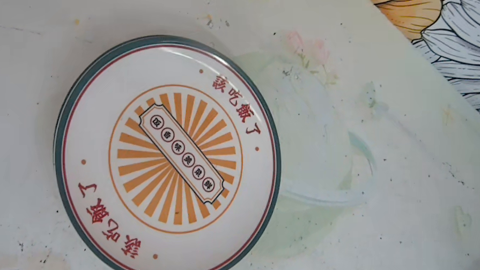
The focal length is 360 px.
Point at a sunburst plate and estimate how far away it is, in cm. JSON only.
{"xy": [168, 159], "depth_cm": 29.0}
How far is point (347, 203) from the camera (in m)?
0.394
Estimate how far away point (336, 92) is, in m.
0.425
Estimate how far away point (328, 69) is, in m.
0.429
